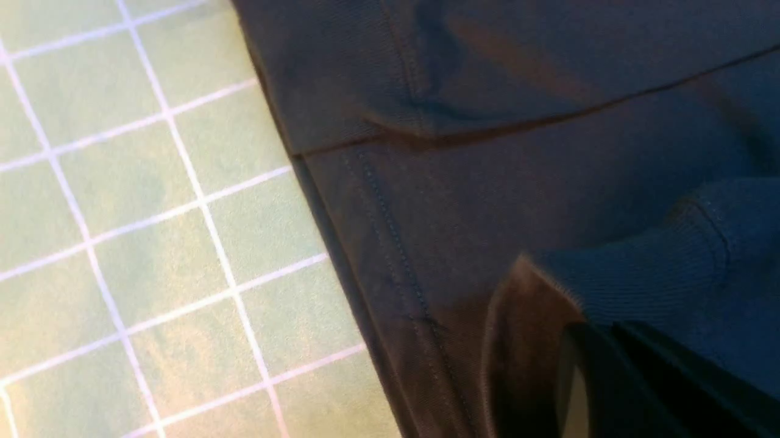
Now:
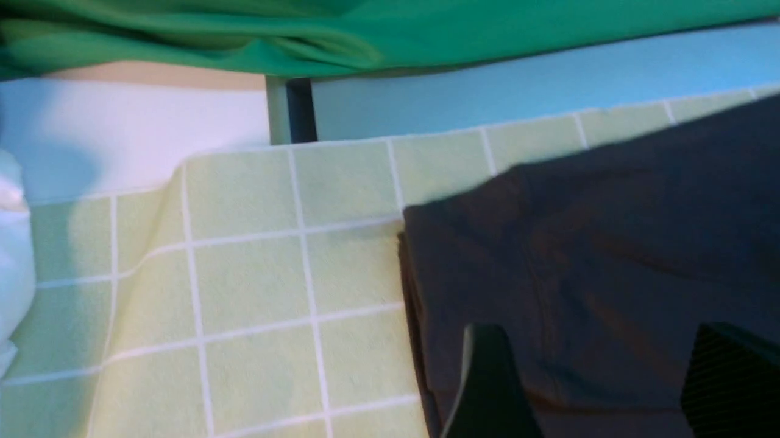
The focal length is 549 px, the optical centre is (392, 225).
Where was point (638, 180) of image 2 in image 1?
out of view
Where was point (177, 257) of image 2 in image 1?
[7, 78]
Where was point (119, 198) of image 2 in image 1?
out of view
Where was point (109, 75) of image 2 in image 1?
out of view
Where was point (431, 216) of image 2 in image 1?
out of view
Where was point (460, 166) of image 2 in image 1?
out of view
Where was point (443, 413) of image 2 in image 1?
[318, 177]
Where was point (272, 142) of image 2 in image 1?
out of view
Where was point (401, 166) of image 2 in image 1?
out of view
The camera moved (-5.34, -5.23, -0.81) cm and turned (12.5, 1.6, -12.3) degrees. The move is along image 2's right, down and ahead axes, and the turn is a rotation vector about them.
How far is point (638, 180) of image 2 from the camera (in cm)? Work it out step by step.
In image 1: out of view, so can't triangulate
Depth by eye ≈ 25.7 cm
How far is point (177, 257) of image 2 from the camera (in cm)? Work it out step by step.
In image 1: (7, 78)
Lens distortion: small
Corrected for the turn = (7, 78) rotated by (-12.5, -1.6, 12.3) degrees = (30, 122)
Parallax in x = 30 - 177 = -147 px
Pixels from centre = 30 - 392 = -362 px
Depth = (focal length · move right - pixels from centre · move ahead) / parallax = (549 · (-5.34) - (-362) · (-0.81)) / (-147) = (-2931.66 - 293.22) / (-147) = -3224.88 / (-147) = 21.9 cm
